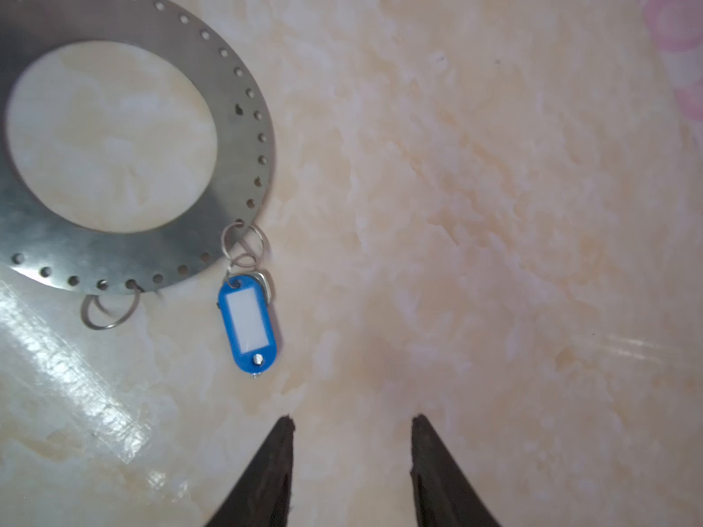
> Say how far the tool tip is from the blue-tagged key @ 248,328. Roughly is fine.
3 inches in a straight line.
